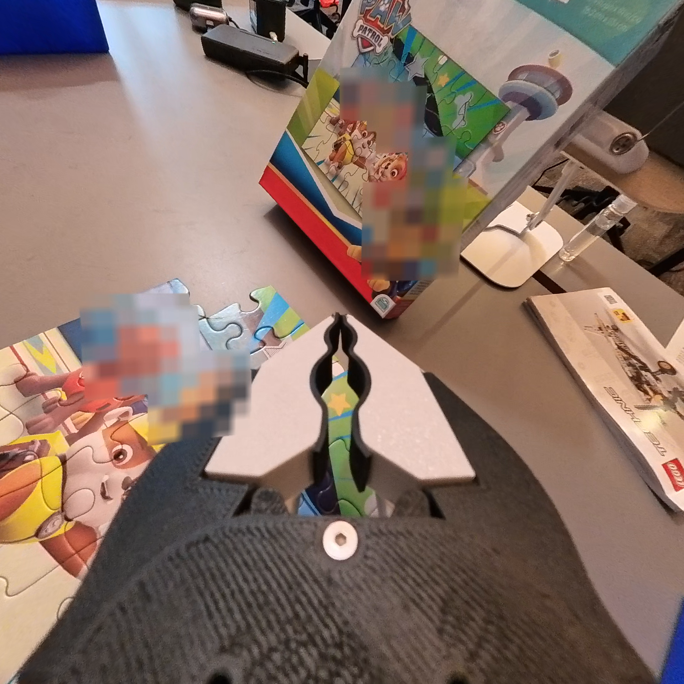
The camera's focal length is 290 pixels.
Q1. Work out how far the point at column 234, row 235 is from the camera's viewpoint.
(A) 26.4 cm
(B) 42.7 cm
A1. A

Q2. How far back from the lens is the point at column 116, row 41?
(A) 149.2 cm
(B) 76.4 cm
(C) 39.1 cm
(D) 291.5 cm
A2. C

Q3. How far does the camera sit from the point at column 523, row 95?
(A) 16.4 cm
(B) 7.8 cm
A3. A

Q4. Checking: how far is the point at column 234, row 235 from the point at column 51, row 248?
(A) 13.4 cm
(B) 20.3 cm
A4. A

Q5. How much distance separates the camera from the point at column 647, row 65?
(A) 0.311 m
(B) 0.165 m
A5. B

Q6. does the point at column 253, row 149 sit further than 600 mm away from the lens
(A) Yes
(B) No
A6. B

